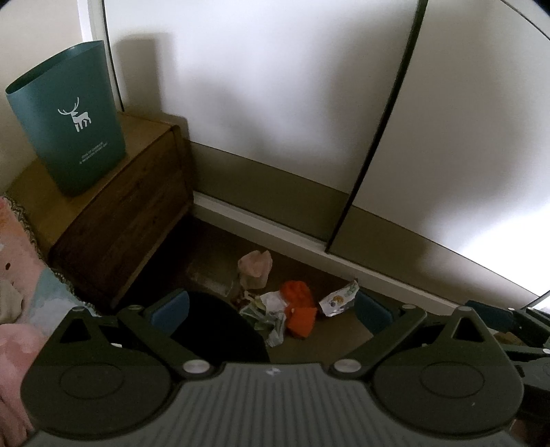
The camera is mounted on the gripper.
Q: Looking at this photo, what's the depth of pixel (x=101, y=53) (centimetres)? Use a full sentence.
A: Pixel (x=101, y=53) sits 30.8 cm from the camera.
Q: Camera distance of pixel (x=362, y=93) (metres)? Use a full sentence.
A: Pixel (x=362, y=93) lies at roughly 0.472 m from the camera.
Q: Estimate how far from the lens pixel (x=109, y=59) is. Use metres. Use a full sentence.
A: Relative to the camera, pixel (x=109, y=59) sits at a depth of 0.601 m.
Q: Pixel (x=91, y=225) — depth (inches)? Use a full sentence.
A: Pixel (x=91, y=225) has a depth from the camera of 19.4 in.
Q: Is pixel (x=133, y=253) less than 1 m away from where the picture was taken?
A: Yes
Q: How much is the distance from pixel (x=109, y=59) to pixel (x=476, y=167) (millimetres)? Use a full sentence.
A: Going straight from pixel (x=109, y=59) to pixel (x=476, y=167) covers 1173 mm.
